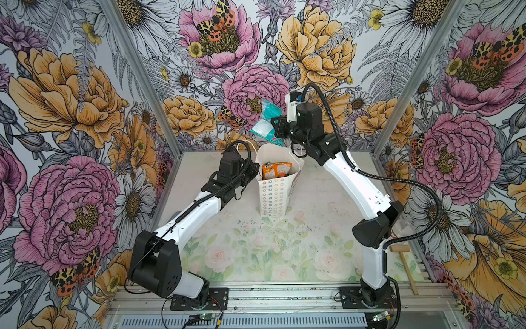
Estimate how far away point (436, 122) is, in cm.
84.0
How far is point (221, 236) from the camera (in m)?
0.910
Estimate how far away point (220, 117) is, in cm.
110.3
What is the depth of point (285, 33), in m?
0.811
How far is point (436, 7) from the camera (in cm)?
74.7
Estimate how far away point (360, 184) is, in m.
0.515
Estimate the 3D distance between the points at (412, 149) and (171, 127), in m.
1.226
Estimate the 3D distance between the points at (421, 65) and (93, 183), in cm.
131.3
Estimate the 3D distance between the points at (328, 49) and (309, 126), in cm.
49.1
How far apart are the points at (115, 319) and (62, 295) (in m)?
0.228
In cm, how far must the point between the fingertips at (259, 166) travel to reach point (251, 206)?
25.1
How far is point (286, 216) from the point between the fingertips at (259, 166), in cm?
28.6
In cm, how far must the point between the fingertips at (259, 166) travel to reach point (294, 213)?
30.3
